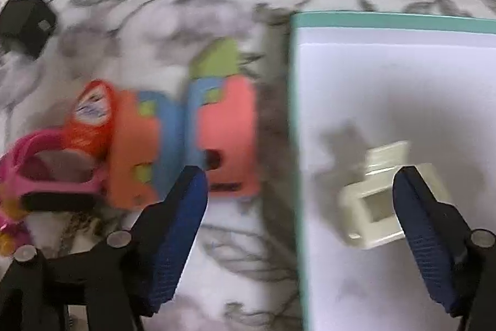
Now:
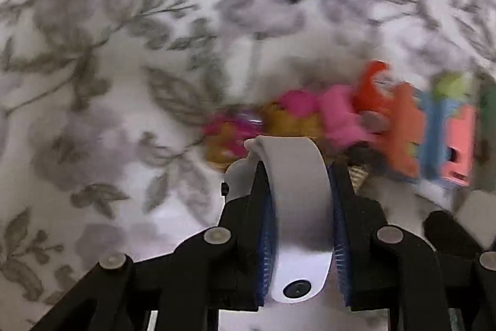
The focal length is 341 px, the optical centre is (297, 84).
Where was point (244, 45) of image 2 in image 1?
[1, 121]
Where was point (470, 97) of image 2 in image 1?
[261, 58]
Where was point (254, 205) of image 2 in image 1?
on the gripper
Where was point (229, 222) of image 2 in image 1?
on the gripper
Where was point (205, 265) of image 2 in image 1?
on the gripper
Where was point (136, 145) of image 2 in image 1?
out of view
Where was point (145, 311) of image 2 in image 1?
on the gripper
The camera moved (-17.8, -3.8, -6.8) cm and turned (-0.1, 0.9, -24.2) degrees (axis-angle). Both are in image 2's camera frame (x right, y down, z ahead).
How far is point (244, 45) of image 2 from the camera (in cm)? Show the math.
In image 1: (1, 121)
Lens distortion: too large to triangulate
Depth: about 24.5 cm
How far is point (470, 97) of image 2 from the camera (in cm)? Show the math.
In image 1: (261, 58)
Lens distortion: too large to triangulate
Depth: about 29.1 cm
